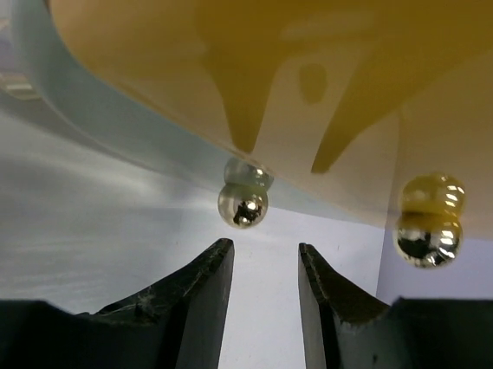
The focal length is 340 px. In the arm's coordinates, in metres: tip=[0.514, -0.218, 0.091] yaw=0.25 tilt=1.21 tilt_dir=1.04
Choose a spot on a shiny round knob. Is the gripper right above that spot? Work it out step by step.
Shiny round knob: pixel (241, 203)
Spot straight below the gripper: (263, 249)
Error right in the image ≈ -0.002 m
Error up in the image ≈ 0.019 m
Image right, in the arm's axes = (cos(yaw), sin(yaw)) = (cos(0.25), sin(0.25)) = (0.969, 0.247)
Image up, in the arm's axes = (-sin(yaw), cos(yaw)) = (-0.247, 0.969)
Move = error right * image right + error up * image up = -0.002 * (0.969, 0.247) + 0.019 * (-0.247, 0.969) = (-0.007, 0.018) m
Goal = tip + move = (0.514, -0.218) + (-0.007, 0.018) = (0.507, -0.200) m
Distance to move = sqrt((-0.007)^2 + 0.018^2) = 0.019 m
Lined up (within 0.02 m)? 0.019 < 0.02, so yes
